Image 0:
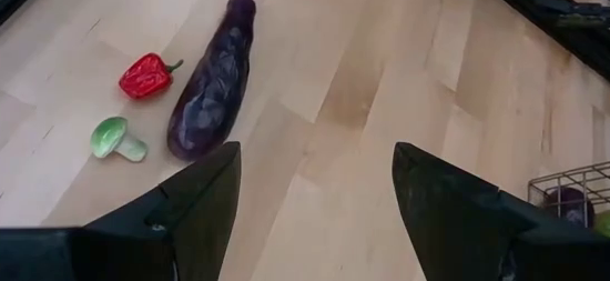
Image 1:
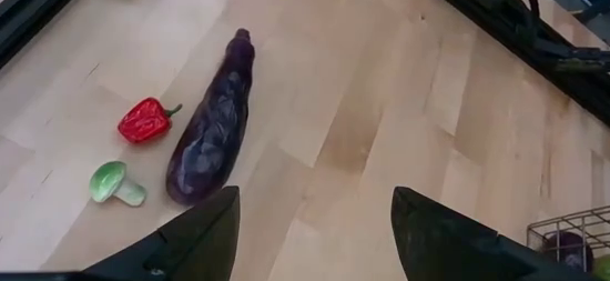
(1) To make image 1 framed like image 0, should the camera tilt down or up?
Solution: down
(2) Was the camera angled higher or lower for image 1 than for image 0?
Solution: higher
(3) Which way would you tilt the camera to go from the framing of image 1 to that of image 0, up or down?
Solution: down
